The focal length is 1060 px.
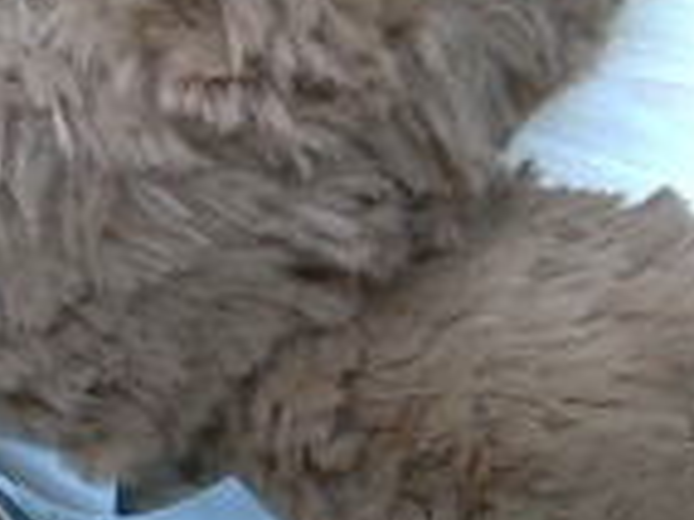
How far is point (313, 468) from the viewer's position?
0.480 feet

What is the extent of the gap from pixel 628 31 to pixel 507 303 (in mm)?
128

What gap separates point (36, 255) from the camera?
0.118 m

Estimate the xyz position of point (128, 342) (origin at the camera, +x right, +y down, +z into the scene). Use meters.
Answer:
(-0.027, 0.010, 0.129)

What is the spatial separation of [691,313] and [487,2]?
4.6 cm

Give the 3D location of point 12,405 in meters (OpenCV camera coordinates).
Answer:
(-0.045, 0.020, 0.137)

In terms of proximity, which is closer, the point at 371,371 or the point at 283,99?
the point at 283,99

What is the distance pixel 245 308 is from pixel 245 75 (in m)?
0.034

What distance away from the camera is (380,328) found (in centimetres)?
14.1

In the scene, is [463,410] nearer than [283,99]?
No

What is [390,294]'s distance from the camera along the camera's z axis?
0.467ft

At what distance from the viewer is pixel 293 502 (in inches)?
5.86

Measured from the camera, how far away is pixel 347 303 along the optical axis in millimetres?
139

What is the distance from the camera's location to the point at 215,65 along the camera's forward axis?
0.355ft

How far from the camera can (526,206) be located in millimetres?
151

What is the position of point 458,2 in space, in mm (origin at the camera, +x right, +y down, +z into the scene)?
(12, -29, 123)

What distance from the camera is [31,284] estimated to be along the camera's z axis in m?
0.120

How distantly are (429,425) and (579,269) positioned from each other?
0.100ft

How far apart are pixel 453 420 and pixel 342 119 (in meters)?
0.043

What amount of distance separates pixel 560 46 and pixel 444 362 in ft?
0.141
